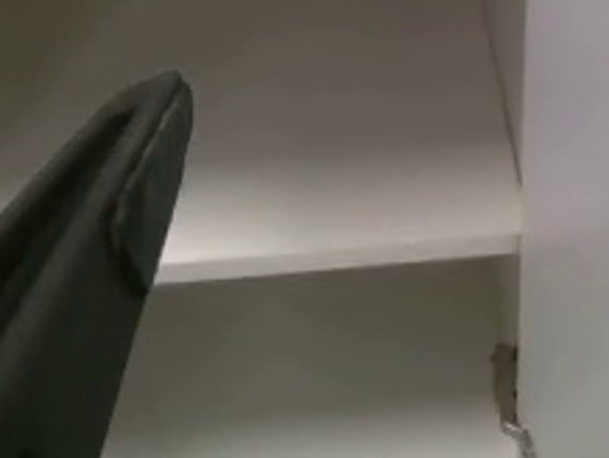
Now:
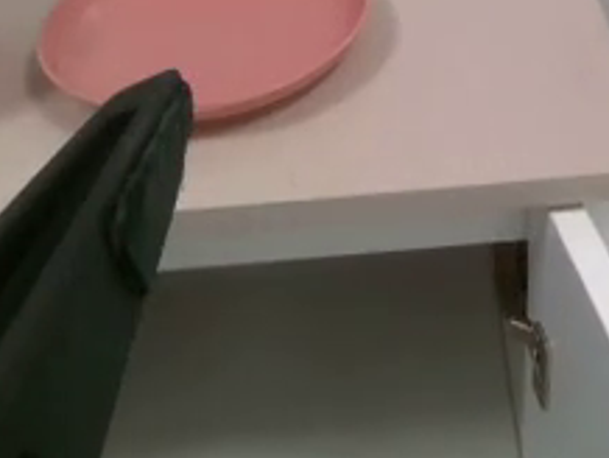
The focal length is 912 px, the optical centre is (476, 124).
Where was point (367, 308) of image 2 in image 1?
[337, 48]
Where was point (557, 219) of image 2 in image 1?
out of view
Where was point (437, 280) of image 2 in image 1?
[422, 23]
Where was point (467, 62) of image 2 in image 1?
out of view
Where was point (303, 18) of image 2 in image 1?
out of view
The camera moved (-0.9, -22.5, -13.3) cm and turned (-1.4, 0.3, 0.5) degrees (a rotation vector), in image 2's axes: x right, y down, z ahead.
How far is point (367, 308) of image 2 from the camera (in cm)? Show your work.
Same point in image 1: (337, 48)
Lens distortion: small
Without the rotation = (337, 48) rotated by (1.4, -0.3, -0.5) degrees = (331, 27)
Parallax in y = 27 - 308 = -281 px
Pixels from centre = 27 - 124 = -97 px
Depth = (focal length * move down - pixels from centre * move ahead) / parallax = (912 * (-22.5) - (-97) * (-13.3)) / (-281) = (-20520 - 1290.1) / (-281) = -21810.1 / (-281) = 77.6 cm
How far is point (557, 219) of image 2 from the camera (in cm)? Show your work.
Same point in image 1: out of view, so can't triangulate
Depth ~ 39.8 cm
